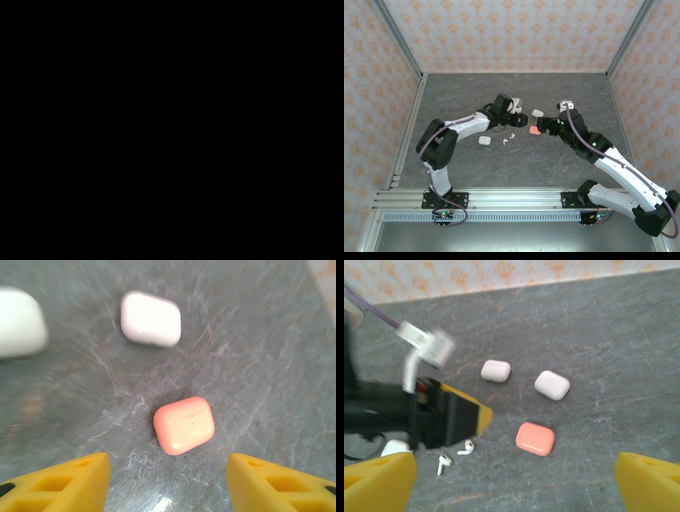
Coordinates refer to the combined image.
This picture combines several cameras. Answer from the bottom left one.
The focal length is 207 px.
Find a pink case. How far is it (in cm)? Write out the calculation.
Location: (183, 424)
Edges: (176, 402), (192, 448)
Apparent span = √((192 − 176)² + (448 − 402)²) = 49 px
True span ≈ 4.4 cm
Depth = focal length × true span ÷ apparent span = 207 × 4.4 ÷ 49 = 18.6 cm
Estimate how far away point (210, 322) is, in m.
0.250
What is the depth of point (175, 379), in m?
0.209
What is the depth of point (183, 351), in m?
0.222
